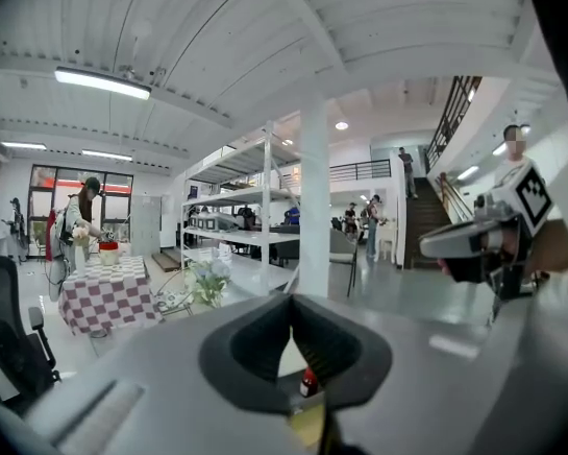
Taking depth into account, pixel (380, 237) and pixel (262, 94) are 3.52 metres apart.
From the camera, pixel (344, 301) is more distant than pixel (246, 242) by 0.38 metres.
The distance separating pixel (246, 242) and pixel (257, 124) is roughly 1.81 metres.
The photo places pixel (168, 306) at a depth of 1.02 metres.
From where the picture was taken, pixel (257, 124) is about 2.04 metres away.
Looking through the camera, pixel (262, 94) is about 1.73 metres away.
